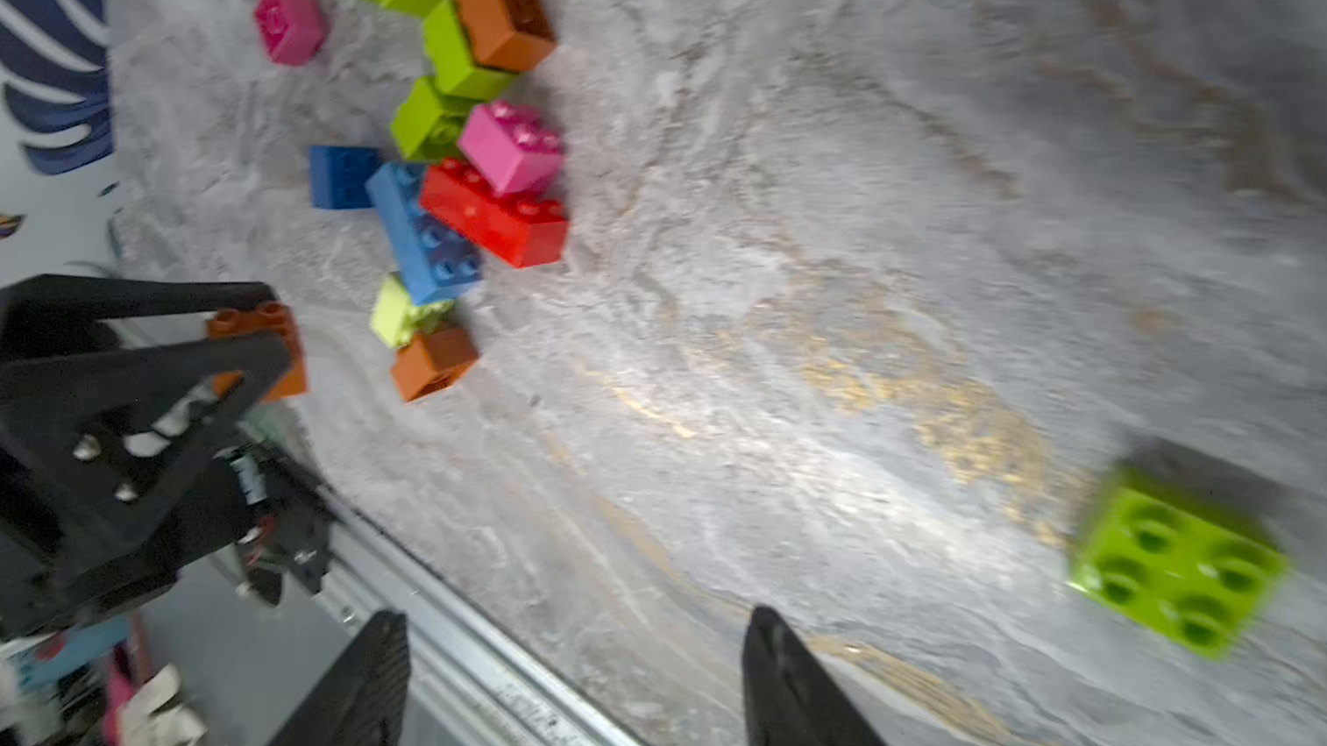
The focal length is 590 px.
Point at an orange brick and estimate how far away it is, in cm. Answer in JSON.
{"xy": [436, 358], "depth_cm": 29.0}
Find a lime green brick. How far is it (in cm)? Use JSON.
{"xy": [1178, 564], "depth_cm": 15.0}
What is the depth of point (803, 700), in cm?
7.3
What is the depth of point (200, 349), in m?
0.203
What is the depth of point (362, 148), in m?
0.322
